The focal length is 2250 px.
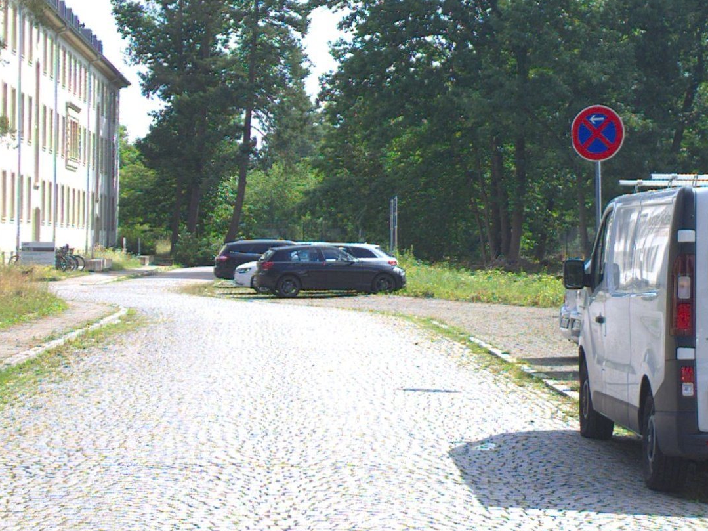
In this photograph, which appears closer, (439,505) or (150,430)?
(439,505)

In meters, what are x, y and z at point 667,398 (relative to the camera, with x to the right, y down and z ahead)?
(2.03, 0.85, 14.59)

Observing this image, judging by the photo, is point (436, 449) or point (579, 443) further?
point (579, 443)

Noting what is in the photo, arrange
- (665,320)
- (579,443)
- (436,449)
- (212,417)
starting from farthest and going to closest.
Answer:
(212,417) → (579,443) → (436,449) → (665,320)

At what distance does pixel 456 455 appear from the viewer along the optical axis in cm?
1524

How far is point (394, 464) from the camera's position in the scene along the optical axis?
47.6 ft

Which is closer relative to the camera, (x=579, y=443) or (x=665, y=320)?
(x=665, y=320)

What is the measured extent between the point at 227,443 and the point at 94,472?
203cm

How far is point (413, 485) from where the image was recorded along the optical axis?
13262 millimetres

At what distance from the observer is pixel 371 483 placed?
1336 cm

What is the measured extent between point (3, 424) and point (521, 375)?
28.7 feet

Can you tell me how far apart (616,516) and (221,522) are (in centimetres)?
219

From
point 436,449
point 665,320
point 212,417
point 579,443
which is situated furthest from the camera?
point 212,417

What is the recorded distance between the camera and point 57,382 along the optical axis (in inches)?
883

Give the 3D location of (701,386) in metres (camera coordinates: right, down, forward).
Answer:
(2.05, 0.71, 13.31)

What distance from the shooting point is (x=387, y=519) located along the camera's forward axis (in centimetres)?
1167

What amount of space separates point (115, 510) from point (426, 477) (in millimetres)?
2494

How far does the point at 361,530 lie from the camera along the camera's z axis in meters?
11.2

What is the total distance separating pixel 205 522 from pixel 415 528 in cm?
107

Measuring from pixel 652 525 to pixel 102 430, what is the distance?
20.0 ft

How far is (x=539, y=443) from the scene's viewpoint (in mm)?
16343

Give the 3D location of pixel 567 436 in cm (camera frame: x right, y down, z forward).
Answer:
(161, 128, 1702)

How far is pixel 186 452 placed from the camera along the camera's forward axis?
15.1m
